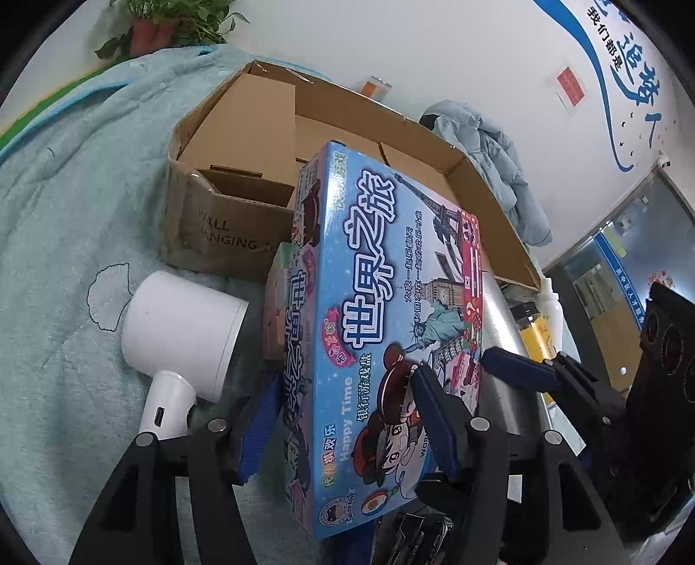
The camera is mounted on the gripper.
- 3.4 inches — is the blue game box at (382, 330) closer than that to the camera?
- nope
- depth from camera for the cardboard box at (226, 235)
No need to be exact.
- 6 inches
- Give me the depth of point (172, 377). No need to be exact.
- 4 inches
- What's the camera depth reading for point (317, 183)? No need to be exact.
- 5 inches
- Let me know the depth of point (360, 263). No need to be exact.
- 5 inches
